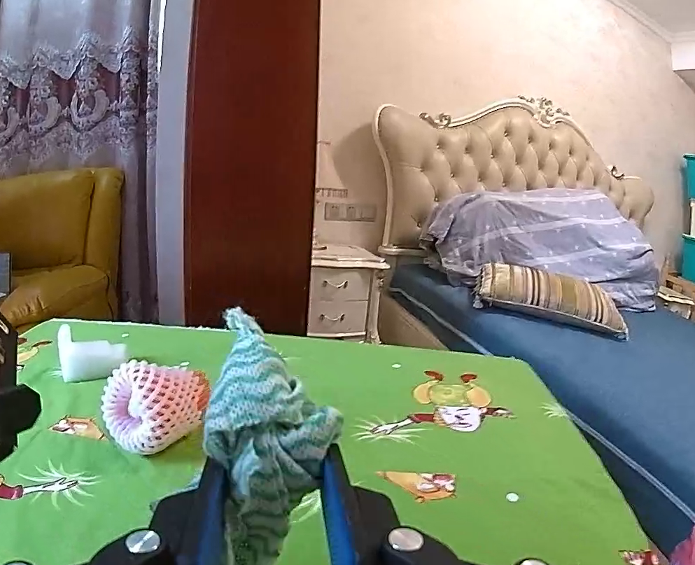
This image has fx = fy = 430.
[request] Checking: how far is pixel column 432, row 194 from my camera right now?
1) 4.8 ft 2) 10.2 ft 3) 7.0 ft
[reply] 3) 7.0 ft
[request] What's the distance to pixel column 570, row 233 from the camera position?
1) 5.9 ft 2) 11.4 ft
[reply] 1) 5.9 ft
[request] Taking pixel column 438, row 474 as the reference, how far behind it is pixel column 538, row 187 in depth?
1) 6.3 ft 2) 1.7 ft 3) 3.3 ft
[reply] 1) 6.3 ft
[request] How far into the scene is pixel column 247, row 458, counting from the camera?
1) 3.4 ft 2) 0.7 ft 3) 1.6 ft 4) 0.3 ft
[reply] 4) 0.3 ft
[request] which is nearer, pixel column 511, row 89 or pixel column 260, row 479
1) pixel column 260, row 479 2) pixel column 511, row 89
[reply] 1) pixel column 260, row 479
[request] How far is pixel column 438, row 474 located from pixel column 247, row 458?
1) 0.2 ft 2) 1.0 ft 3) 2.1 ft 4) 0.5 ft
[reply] 2) 1.0 ft
